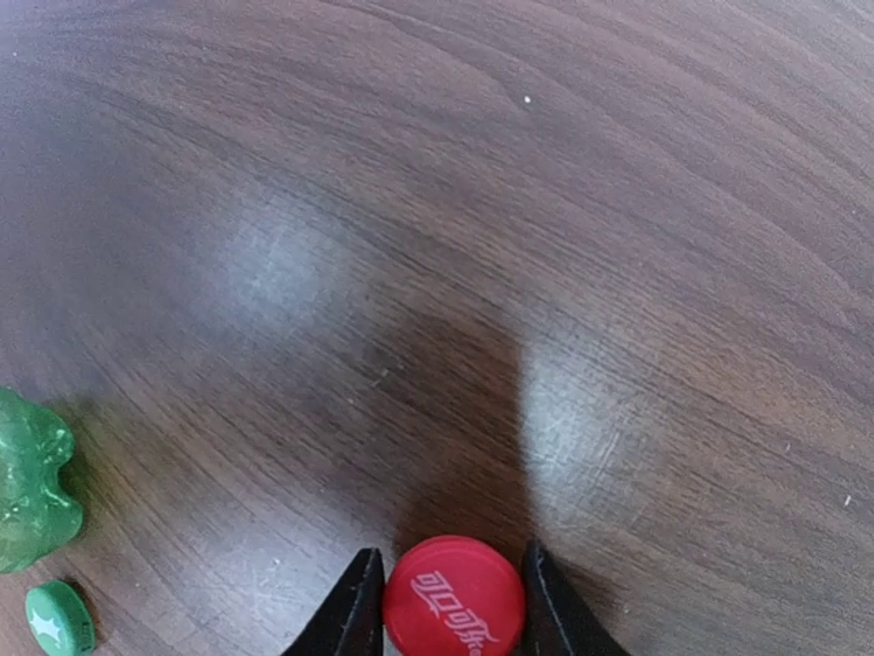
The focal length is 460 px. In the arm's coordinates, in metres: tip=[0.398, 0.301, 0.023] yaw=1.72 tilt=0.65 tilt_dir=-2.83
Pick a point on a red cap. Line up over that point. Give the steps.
Red cap: at (454, 602)
Where the gripper would land: (451, 574)
Gap right in the picture ≈ 0.002 m
Gap up in the picture ≈ -0.003 m
Picture right, in the arm's axes = (cos(yaw), sin(yaw)) = (cos(1.72), sin(1.72)) = (-0.149, 0.989)
Picture up, in the arm's axes = (-sin(yaw), cos(yaw)) = (-0.989, -0.149)
Move = gap right × picture right + gap up × picture up = 0.002 × (-0.149, 0.989) + (-0.003) × (-0.989, -0.149) = (0.003, 0.002) m
Goal = tip + move = (0.398, 0.301) + (0.003, 0.002) = (0.401, 0.303) m
Length of the move = √(0.003² + 0.002²) = 0.004 m
Lined up already (within 0.02 m)? 0.004 < 0.02, so yes
